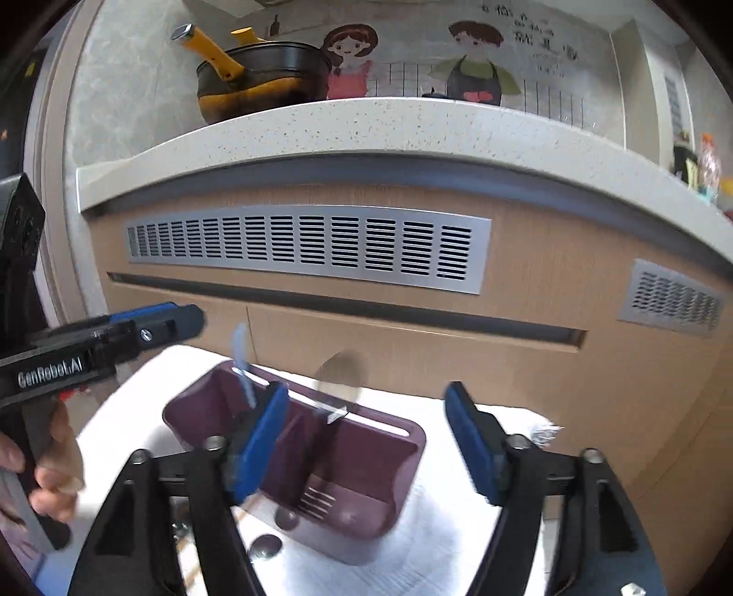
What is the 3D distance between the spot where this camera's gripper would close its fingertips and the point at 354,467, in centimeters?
11.6

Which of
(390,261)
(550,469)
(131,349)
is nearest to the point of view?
(550,469)

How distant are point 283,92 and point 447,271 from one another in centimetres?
46.0

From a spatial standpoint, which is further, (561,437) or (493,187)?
(561,437)

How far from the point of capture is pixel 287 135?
0.744 ft

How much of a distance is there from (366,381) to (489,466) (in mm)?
294

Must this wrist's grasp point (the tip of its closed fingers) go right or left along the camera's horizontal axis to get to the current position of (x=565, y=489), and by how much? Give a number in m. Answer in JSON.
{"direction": "right", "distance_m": 0.066}

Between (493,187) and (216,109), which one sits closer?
(493,187)

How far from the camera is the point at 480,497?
21.3 cm

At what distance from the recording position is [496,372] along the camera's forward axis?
1.017 feet

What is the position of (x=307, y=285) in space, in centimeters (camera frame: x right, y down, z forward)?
(-6.7, -3.0, 32.1)

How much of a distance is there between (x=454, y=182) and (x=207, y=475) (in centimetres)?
27.4

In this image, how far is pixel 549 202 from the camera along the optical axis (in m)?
0.217

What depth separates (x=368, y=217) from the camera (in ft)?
0.886

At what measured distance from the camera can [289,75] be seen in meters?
0.377

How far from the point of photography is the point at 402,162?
0.783 feet

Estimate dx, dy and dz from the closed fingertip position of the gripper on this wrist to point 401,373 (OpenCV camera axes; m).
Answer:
(0.044, 0.040, 0.214)

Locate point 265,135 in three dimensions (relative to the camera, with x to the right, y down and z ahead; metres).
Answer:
(-0.100, -0.176, 0.231)

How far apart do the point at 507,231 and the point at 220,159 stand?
1.027 ft

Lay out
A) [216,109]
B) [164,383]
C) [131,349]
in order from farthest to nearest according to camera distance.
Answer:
[216,109] → [164,383] → [131,349]

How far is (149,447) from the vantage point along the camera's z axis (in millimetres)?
229

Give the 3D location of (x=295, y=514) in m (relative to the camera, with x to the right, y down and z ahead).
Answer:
(-0.038, 0.109, 0.120)

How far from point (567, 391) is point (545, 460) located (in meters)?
0.318

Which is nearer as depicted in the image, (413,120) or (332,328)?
(413,120)

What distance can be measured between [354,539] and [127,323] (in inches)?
6.04

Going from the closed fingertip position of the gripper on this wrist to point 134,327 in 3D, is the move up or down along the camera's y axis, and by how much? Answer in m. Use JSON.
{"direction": "up", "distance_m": 0.029}

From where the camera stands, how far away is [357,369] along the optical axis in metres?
0.357
